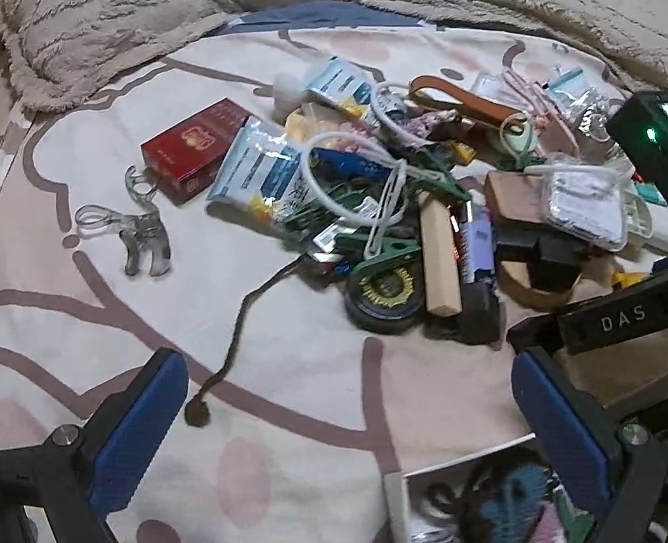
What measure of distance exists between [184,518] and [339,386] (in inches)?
4.27

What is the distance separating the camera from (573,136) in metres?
0.301

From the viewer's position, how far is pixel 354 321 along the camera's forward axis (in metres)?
0.224

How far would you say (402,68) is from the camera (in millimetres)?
367

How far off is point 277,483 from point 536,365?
13.6 cm

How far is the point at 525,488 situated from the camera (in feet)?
0.481

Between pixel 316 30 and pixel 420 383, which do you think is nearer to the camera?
pixel 420 383

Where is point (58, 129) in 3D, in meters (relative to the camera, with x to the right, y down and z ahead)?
(-0.255, -0.123, 0.273)

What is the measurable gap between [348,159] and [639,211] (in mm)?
250

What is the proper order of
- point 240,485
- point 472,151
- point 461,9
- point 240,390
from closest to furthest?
point 240,485 < point 240,390 < point 472,151 < point 461,9

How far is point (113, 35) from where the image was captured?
0.304 meters

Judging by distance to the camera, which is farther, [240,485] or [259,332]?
[259,332]

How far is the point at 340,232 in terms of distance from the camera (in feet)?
0.763

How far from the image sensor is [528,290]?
227mm

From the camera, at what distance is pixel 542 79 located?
34.1 centimetres

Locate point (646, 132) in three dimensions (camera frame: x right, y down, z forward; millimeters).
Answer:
(122, -51, 109)

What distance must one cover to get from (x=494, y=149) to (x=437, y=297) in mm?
170

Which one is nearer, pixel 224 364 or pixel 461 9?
pixel 224 364

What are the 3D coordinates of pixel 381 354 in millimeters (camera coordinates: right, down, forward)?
(26, 47, 215)

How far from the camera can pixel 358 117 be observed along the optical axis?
0.281 m

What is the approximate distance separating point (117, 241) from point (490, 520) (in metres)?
0.266

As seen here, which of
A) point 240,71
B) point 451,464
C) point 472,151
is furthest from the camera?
point 240,71

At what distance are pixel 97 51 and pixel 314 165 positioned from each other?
28.5cm
